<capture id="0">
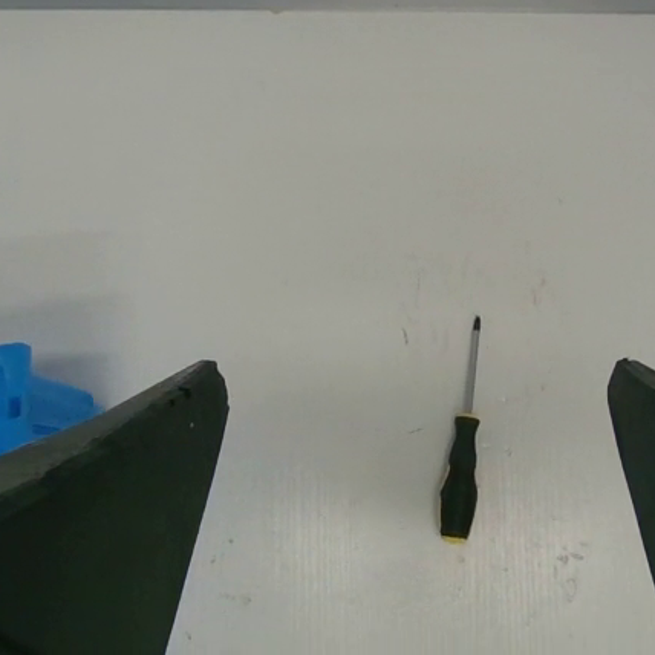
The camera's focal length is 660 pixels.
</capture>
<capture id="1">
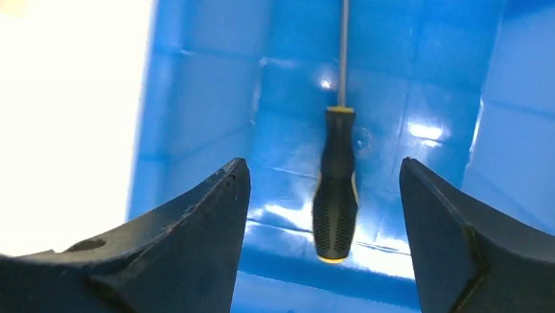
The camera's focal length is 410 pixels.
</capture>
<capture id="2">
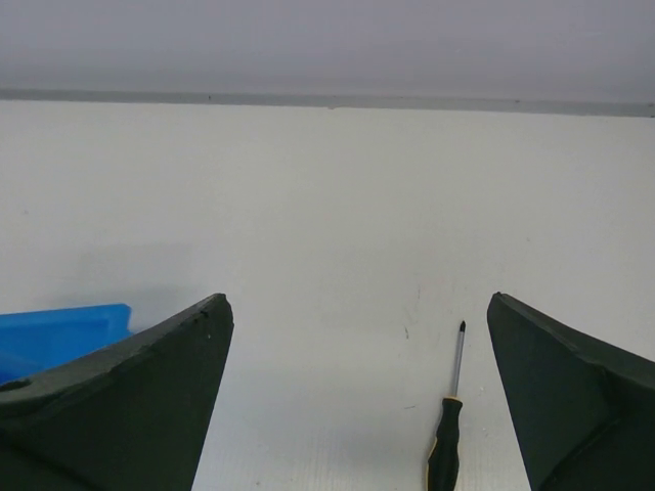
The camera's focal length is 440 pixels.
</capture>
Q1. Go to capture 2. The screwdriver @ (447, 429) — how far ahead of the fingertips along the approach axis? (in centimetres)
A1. 3.4 cm

